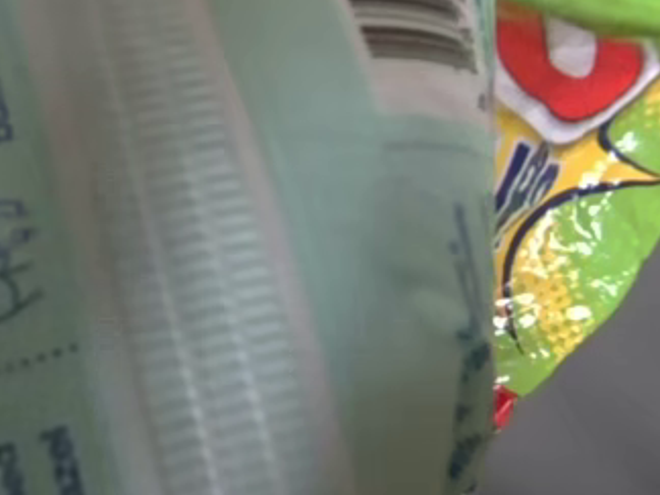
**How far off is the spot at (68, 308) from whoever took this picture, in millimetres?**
57

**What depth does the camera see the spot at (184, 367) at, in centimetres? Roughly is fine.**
6

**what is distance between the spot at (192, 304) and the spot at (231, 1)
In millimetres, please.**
32

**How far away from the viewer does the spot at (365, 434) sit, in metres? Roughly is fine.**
0.07

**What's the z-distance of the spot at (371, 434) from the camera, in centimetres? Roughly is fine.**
7

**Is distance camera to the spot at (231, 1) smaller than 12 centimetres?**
Yes.

